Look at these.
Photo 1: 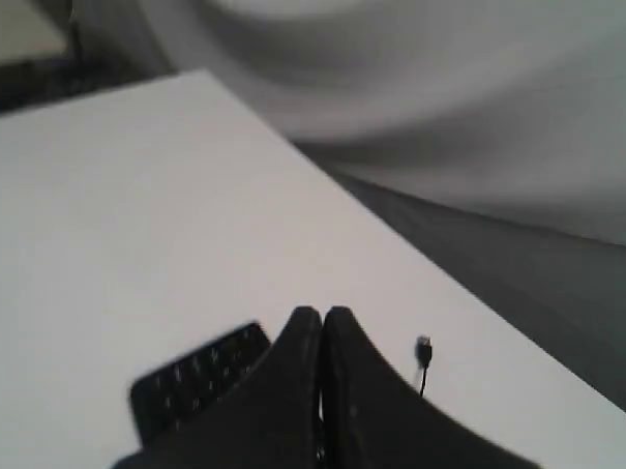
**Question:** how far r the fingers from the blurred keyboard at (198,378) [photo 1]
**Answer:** 41.4 cm

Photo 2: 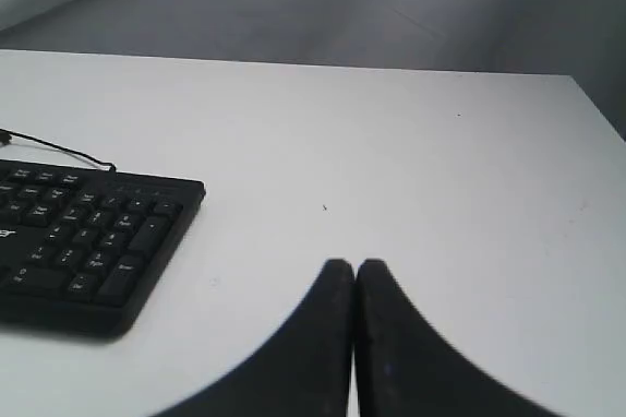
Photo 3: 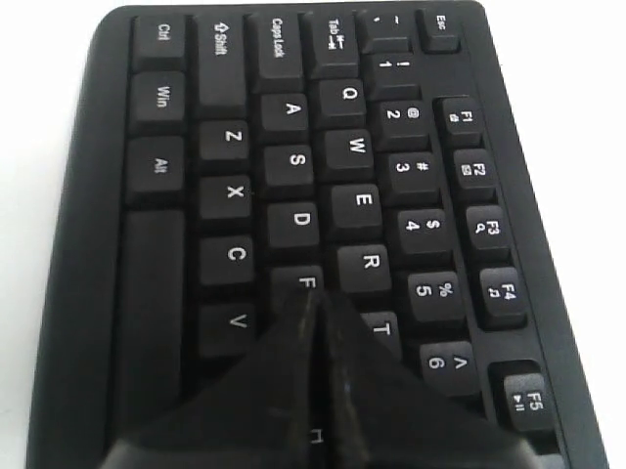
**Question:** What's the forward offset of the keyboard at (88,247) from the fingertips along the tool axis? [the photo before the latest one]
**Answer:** 20.7 cm

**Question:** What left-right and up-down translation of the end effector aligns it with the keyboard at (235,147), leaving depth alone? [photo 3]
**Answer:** 2.4 cm left and 4.2 cm up

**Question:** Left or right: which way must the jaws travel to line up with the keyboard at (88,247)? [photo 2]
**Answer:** left

